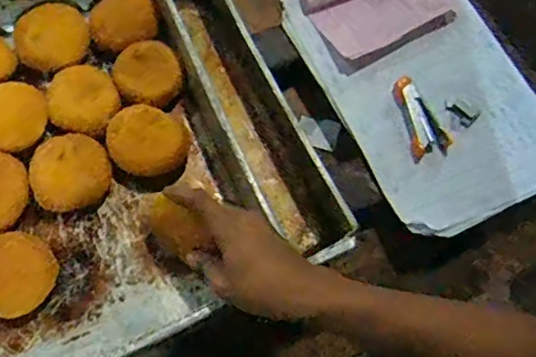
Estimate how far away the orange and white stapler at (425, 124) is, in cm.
61.8
